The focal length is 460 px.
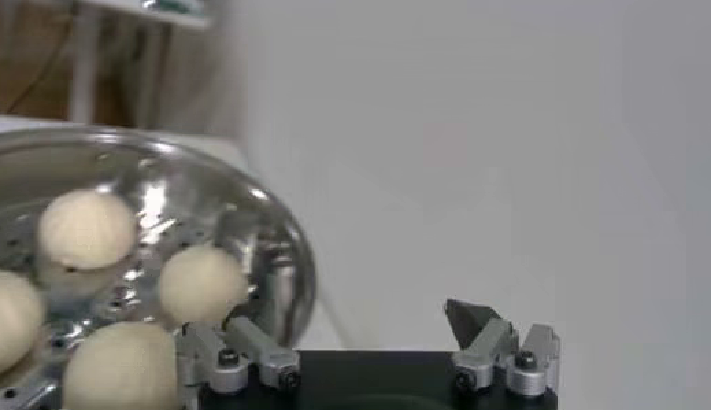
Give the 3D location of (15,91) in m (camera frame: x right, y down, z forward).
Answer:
(-1.362, -0.455, 1.760)

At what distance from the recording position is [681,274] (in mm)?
310

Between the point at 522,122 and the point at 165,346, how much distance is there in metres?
0.344

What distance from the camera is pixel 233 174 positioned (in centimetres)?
44.5

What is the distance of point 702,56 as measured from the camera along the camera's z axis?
306mm

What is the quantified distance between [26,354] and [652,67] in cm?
47.8

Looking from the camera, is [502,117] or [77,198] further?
[502,117]

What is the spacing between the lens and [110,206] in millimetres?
383

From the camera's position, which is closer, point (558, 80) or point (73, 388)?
point (73, 388)

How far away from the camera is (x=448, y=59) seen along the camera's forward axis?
490 millimetres

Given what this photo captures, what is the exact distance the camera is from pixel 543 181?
396 mm

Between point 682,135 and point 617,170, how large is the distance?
47 mm

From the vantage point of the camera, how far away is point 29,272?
0.347 m

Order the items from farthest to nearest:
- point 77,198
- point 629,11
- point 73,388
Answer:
point 77,198 → point 629,11 → point 73,388

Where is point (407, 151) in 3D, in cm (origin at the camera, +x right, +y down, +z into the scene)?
(6.1, -6.3, 54.1)

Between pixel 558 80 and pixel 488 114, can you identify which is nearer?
pixel 558 80

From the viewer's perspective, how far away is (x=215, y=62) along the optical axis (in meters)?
1.128

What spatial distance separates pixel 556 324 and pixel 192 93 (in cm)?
118.6

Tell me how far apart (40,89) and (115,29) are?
15.95 inches

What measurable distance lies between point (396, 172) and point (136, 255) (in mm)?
303

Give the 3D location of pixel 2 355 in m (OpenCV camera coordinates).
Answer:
(-0.218, 0.093, 0.270)

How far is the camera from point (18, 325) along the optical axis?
0.278 meters

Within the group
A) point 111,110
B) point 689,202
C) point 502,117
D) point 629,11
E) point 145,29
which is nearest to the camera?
point 689,202
